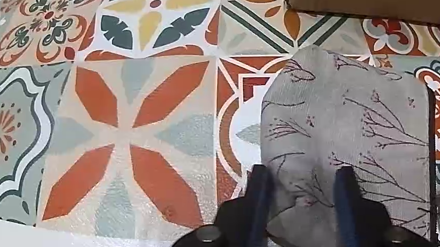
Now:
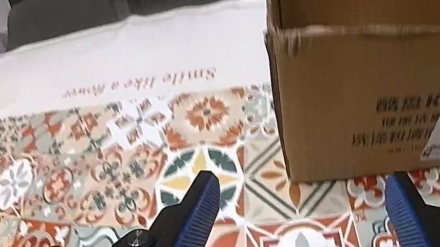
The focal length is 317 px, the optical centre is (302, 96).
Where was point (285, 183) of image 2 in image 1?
[279, 8]
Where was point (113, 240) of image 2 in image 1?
[27, 84]
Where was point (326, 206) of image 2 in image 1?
[336, 42]
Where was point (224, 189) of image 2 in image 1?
[191, 11]
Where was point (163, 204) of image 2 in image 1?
[102, 31]
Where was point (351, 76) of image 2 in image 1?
out of view
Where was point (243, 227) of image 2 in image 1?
[215, 59]
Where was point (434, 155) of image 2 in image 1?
out of view
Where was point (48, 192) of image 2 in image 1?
out of view
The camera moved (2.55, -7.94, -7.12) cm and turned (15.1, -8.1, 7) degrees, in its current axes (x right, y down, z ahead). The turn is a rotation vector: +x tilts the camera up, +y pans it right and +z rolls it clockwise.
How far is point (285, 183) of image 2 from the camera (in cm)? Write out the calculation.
Match in image 1: (279, 8)
Lens distortion: small
Without the rotation = (279, 8) rotated by (-15.1, 8.1, -7) degrees = (319, 94)
Parallax in y = 94 - 183 = -89 px
Pixels from centre = 94 - 96 = -2 px
Depth = (focal length * move down - pixels from centre * move ahead) / parallax = (317 * (-7.94) - (-2) * (-7.12)) / (-89) = (-2516.98 - 14.24) / (-89) = -2531.22 / (-89) = 28.4 cm
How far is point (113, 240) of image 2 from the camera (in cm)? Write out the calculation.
Match in image 1: (27, 84)
Lens distortion: too large to triangulate
Estimated depth ~ 22.7 cm
